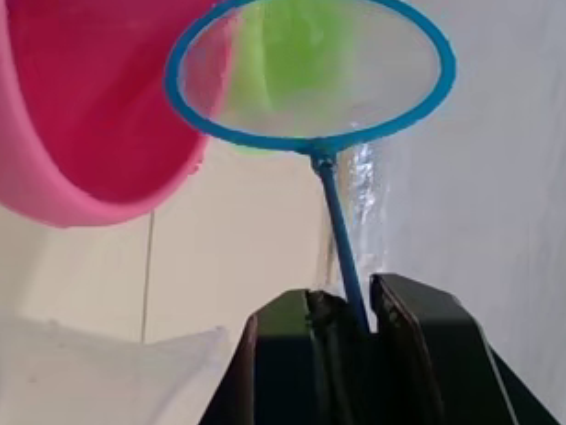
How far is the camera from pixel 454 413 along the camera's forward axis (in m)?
0.061

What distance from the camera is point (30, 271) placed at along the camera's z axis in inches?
11.29

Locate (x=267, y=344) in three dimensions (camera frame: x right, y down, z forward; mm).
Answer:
(-2, 13, 71)

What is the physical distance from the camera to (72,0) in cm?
22.6

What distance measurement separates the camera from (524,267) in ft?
2.170

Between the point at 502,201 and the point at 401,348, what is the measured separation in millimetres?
622

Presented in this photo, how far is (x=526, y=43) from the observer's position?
0.660m

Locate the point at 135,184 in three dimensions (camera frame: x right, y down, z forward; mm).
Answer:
(-41, -7, 200)

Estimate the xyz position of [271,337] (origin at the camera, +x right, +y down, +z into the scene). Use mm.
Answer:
(-1, 13, 73)

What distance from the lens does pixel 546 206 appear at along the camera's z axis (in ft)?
2.148

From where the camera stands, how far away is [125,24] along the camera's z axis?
0.222 metres

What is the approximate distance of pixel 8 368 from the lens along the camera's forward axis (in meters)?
0.218

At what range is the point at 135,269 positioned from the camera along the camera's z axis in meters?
0.369
